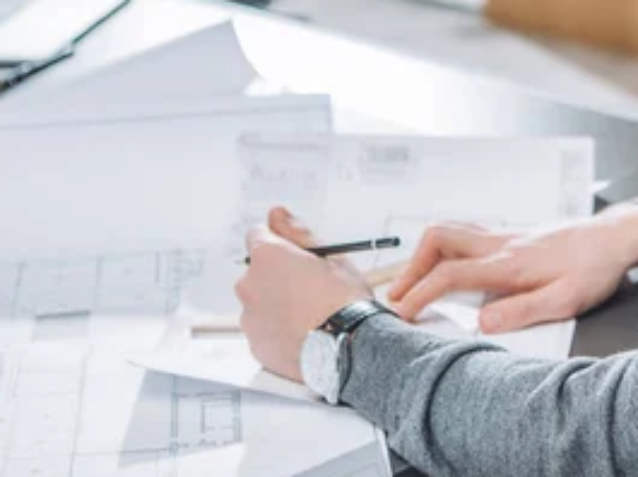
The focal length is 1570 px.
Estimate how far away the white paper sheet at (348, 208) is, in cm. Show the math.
Edge pixels: (135, 357), (565, 354)
Physical size ≈ 33.6 cm
Size in the image = √((565 − 135)² + (357 − 354)²) = 430 px
Depth = focal length × physical size / size in the image = 1570 × 33.6 / 430 = 122.7 cm
